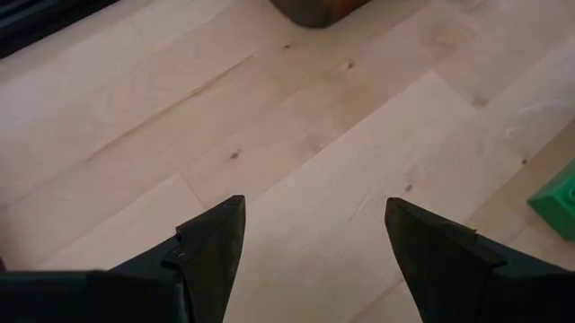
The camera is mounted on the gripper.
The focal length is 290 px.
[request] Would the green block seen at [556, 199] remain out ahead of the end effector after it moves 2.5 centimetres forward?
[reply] yes
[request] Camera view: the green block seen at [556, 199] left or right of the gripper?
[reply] right
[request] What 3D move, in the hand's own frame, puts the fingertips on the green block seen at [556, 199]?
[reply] right by 15.2 centimetres, then down by 2.4 centimetres, then forward by 6.2 centimetres
